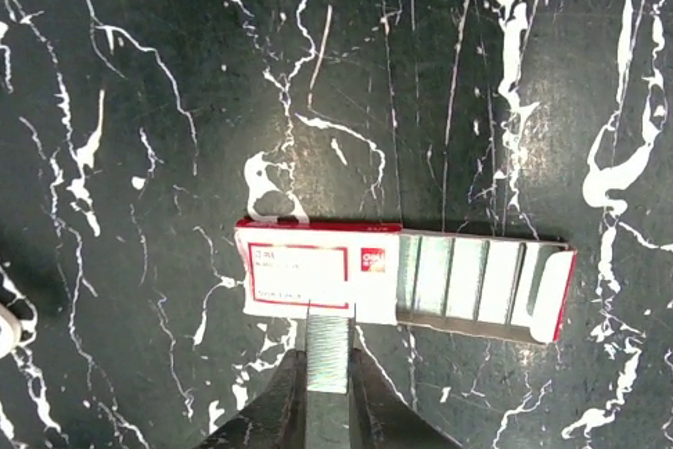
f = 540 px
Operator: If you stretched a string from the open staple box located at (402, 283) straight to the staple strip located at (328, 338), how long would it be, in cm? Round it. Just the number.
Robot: 8
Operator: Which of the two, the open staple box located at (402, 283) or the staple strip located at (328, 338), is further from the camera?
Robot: open staple box
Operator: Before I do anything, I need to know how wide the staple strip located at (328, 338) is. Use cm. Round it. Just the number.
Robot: 1
